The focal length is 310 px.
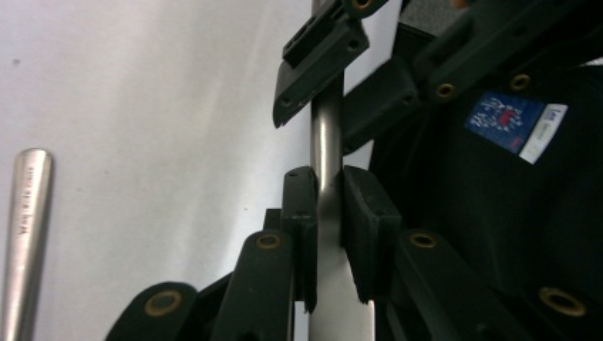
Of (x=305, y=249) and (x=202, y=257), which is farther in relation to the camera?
(x=202, y=257)

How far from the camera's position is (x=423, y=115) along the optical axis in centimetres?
24.5

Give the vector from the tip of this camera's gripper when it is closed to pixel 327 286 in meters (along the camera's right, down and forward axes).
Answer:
(-0.002, 0.024, -0.030)

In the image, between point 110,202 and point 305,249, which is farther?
point 110,202

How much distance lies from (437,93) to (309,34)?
47 millimetres

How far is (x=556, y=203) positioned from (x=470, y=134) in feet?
0.237

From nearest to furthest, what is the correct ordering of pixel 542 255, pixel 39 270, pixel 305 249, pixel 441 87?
1. pixel 305 249
2. pixel 441 87
3. pixel 39 270
4. pixel 542 255

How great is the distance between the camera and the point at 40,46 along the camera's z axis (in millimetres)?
148

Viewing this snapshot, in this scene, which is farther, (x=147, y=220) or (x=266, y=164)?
(x=266, y=164)

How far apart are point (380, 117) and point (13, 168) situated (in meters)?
0.162

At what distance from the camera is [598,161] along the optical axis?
0.653ft

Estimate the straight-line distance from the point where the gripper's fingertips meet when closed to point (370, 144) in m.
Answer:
0.088

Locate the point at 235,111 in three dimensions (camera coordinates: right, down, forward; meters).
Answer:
(-0.037, -0.033, 0.171)

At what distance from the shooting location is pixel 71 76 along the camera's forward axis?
150 millimetres

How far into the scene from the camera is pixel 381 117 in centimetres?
10.7

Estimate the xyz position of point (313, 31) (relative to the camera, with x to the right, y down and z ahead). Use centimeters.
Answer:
(0.3, -3.8, 8.4)

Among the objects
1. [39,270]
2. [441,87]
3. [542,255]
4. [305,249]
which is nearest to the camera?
[305,249]

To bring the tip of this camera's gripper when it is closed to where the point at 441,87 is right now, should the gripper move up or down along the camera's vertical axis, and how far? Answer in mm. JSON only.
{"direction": "up", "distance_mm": 35}

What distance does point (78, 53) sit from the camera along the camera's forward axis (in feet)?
0.499

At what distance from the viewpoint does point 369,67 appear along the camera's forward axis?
0.199 meters

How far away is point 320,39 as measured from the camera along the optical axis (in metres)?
0.085

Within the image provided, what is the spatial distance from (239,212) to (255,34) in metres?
0.103

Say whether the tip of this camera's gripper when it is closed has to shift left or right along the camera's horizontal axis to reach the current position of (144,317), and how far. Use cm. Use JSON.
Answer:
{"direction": "left", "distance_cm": 3.6}

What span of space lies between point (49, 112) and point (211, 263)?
106 mm

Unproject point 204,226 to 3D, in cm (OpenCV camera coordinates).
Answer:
(-5.0, 2.9, 15.9)

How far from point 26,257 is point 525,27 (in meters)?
0.205

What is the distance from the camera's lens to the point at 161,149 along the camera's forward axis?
0.517ft
